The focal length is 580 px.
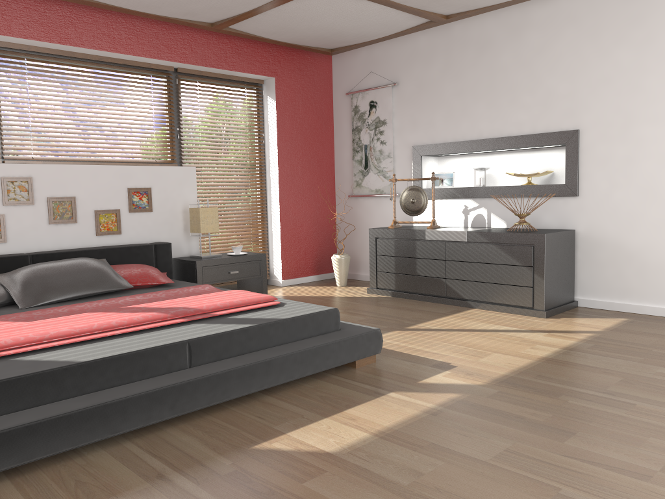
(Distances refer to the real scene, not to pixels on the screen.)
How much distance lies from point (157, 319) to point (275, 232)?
3228 mm

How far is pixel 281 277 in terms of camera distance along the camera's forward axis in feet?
19.4

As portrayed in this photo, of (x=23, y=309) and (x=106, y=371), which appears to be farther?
(x=23, y=309)

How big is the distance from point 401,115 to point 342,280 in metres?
1.72

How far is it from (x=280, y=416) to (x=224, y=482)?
56 centimetres

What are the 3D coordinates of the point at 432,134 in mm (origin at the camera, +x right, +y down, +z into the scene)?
(934, -1080, 5396)

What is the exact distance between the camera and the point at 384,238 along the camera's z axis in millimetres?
5216

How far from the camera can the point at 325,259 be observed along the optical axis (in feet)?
20.8

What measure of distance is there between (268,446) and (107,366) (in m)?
0.71

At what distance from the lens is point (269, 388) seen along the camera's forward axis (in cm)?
278

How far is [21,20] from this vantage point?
13.6ft

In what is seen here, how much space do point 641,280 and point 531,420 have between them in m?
2.42

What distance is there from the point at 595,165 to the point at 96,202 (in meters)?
3.83

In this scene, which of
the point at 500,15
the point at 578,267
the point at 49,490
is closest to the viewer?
the point at 49,490

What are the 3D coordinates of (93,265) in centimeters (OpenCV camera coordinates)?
(-157, 10, 378)

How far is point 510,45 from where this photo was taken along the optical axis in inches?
188

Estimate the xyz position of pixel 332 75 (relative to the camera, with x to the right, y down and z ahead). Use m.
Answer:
(0.00, -1.90, 6.27)

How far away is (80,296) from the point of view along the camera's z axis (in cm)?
358

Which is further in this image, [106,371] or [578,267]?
[578,267]

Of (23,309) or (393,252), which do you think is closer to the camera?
(23,309)

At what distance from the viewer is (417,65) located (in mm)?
5455

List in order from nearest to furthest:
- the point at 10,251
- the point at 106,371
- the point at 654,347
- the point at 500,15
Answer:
the point at 106,371 < the point at 654,347 < the point at 10,251 < the point at 500,15

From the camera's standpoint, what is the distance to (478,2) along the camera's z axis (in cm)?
437
